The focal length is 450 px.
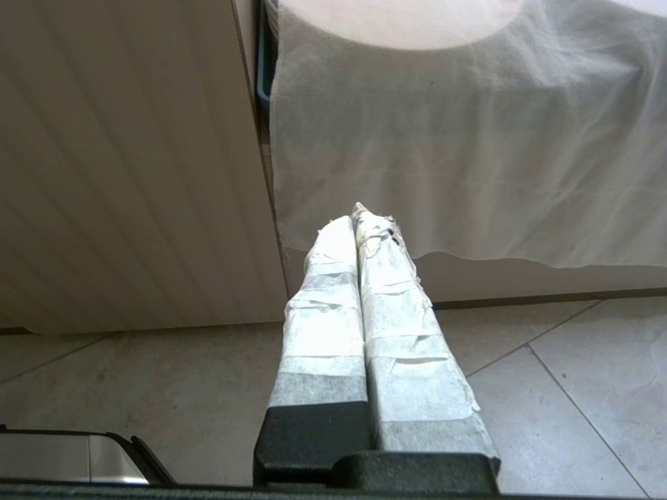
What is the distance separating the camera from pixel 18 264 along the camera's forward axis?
52.4 cm

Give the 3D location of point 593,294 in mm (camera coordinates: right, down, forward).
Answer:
(453, 78, 792)

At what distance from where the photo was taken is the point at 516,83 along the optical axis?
381mm

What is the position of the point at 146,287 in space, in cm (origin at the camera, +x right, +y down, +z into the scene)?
(-25.2, 5.1, 59.5)

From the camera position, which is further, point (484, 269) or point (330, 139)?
point (484, 269)

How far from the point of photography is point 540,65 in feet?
1.266

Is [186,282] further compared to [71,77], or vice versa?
[186,282]

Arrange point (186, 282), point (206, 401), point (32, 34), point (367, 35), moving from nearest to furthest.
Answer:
1. point (32, 34)
2. point (367, 35)
3. point (186, 282)
4. point (206, 401)

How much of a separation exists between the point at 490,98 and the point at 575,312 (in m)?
0.537

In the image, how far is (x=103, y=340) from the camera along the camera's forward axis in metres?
0.752

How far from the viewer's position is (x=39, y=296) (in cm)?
59.7

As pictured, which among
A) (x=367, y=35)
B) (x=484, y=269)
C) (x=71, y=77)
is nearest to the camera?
(x=71, y=77)

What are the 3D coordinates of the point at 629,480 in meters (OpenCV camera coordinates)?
(0.421, 0.329, 0.644)

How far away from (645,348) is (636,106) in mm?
505

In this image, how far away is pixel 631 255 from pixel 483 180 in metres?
0.288

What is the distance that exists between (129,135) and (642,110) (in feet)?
1.495

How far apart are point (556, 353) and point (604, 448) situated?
0.488 ft

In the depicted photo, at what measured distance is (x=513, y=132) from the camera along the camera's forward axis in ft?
1.362

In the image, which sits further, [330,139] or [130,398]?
[130,398]

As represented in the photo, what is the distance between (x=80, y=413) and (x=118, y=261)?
31.8 centimetres

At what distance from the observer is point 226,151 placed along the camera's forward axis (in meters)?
0.391

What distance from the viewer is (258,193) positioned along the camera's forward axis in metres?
0.445

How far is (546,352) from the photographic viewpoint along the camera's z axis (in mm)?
740
